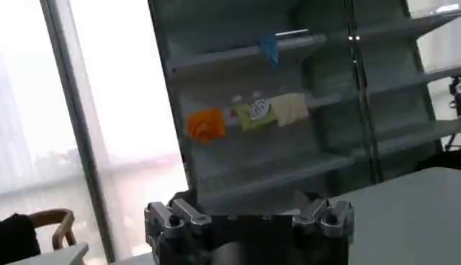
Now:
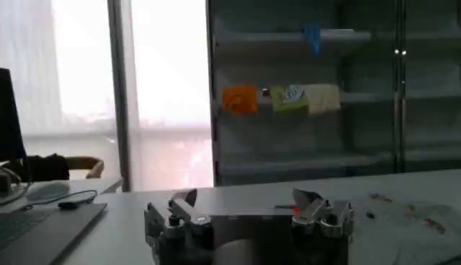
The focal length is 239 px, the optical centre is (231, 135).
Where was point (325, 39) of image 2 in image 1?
[283, 48]
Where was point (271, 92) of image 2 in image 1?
[238, 111]
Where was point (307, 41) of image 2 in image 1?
[264, 53]
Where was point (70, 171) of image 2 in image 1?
[37, 230]
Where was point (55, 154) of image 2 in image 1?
[15, 214]
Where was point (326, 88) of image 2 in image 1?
[292, 99]
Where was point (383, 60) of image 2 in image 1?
[341, 59]
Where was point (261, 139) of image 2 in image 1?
[237, 156]
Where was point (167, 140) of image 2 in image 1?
[141, 173]
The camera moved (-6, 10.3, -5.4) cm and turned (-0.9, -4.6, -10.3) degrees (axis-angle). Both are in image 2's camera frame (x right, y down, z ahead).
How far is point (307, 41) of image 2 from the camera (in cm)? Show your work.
Match in image 1: (264, 53)
Lens distortion: small
Without the rotation = (264, 53) rotated by (0.9, 4.6, 10.3) degrees = (299, 57)
Disparity in y = 57 - 41 = 16 px
Pixels from centre = 57 - 135 = -78 px
Depth = (focal length * move down - pixels from centre * move ahead) / disparity = (239 * 10.3 - (-78) * (-5.4)) / 16 = (2461.7 - 421.2) / 16 = 2040.5 / 16 = 127.5 cm
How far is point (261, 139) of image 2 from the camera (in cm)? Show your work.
Match in image 1: (237, 156)
Lens distortion: small
Without the rotation = (237, 156) rotated by (0.9, 4.6, 10.3) degrees = (253, 155)
Disparity in y = 155 - 139 = 16 px
Pixels from centre = 155 - 135 = 20 px
Depth = (focal length * move down - pixels from centre * move ahead) / disparity = (239 * 10.3 - 20 * (-5.4)) / 16 = (2461.7 - (-108)) / 16 = 2569.7 / 16 = 160.6 cm
